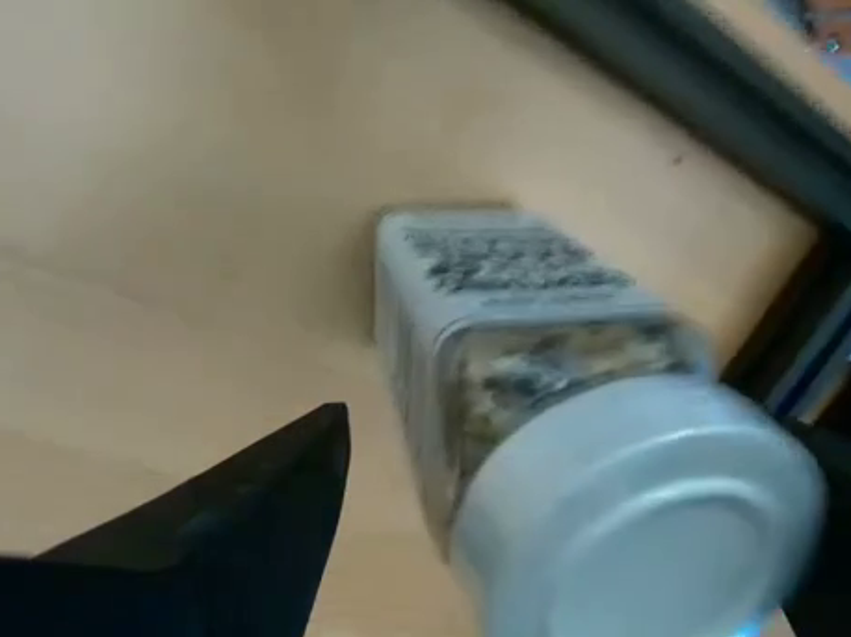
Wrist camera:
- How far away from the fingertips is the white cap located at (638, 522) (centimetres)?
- approximately 3.9cm
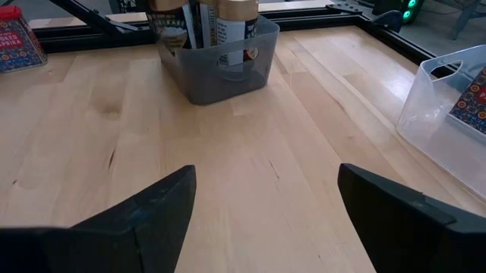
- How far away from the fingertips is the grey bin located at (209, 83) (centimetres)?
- approximately 23.0cm
